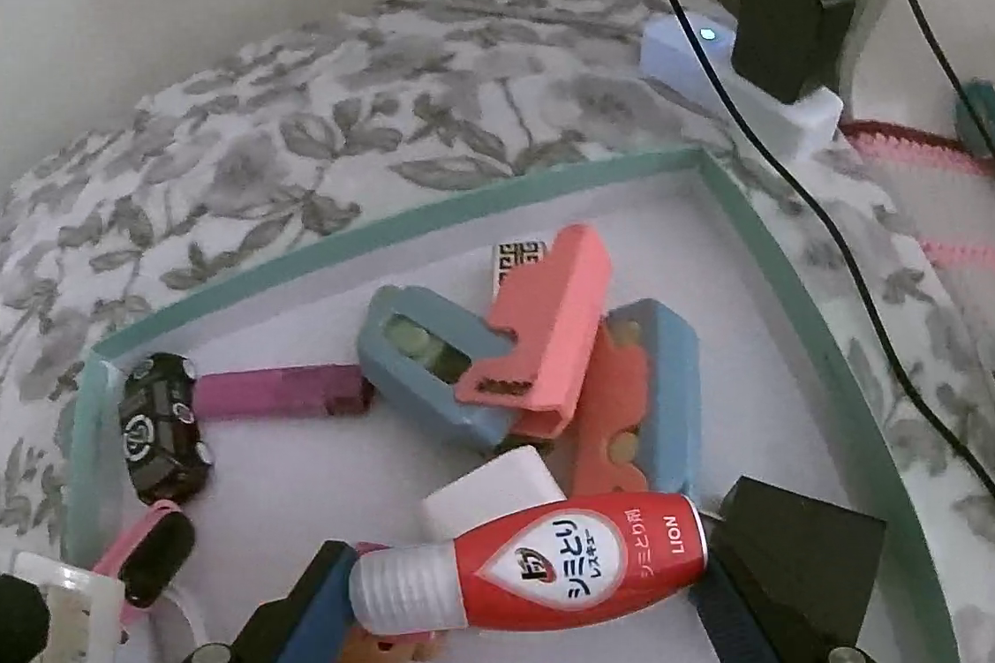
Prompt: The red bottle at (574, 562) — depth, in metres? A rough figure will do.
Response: 0.10 metres

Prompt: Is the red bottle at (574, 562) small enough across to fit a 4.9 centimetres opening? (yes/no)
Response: yes

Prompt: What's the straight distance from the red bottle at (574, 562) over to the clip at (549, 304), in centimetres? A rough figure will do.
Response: 8 centimetres

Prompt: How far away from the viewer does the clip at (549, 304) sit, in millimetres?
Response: 160 millimetres

